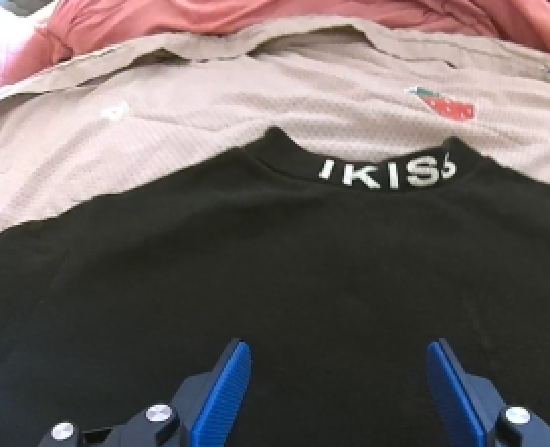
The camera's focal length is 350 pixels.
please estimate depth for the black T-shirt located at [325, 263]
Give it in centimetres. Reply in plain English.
The camera's distance to the black T-shirt located at [325, 263] comes out to 16.2 centimetres.
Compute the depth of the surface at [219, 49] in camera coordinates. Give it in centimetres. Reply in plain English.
The camera depth at the surface at [219, 49] is 38.5 centimetres.
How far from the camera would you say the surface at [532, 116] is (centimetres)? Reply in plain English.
Measured from the camera, the surface at [532, 116] is 26.7 centimetres away.
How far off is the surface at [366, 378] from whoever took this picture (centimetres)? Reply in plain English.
The surface at [366, 378] sits 12.1 centimetres from the camera.
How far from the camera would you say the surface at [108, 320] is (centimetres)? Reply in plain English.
From the viewpoint of this photo, the surface at [108, 320] is 14.5 centimetres away.
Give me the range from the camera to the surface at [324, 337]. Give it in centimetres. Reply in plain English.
The distance between the lens and the surface at [324, 337] is 13.6 centimetres.
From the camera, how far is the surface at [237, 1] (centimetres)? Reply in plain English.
The surface at [237, 1] appears at a camera distance of 37.5 centimetres.
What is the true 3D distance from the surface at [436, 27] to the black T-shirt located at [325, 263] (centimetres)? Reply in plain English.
The 3D distance between the surface at [436, 27] and the black T-shirt located at [325, 263] comes to 43.9 centimetres.
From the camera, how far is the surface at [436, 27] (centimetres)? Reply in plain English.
The estimated depth of the surface at [436, 27] from the camera is 40.6 centimetres.
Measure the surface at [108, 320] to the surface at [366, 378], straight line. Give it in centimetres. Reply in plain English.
Going straight from the surface at [108, 320] to the surface at [366, 378] covers 11.8 centimetres.
